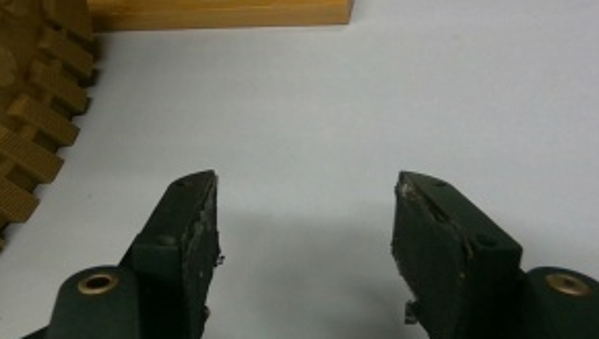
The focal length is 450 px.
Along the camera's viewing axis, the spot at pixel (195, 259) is 7.6 cm out.
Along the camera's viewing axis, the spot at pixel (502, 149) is 14.2 cm out.
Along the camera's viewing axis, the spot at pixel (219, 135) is 16.5 cm out.
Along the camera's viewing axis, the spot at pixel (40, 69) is 15.5 cm out.
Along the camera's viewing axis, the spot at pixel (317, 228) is 13.5 cm out.
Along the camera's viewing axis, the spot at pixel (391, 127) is 15.5 cm out.
